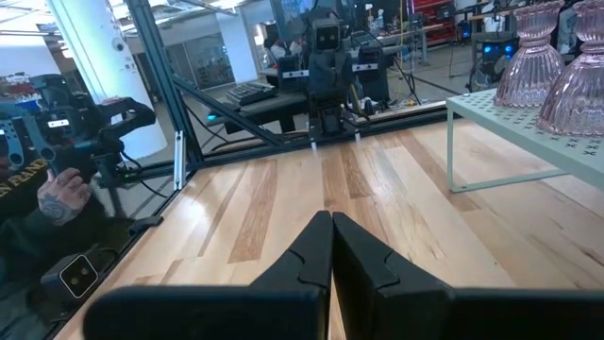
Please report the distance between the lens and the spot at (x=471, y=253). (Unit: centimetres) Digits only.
32.8

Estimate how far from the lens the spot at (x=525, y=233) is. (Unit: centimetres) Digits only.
33.7

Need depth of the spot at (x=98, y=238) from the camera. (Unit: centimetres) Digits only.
55.4

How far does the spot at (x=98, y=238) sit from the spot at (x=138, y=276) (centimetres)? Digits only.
19.7

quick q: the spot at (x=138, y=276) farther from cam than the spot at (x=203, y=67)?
no

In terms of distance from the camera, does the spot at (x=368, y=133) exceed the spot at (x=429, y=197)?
yes

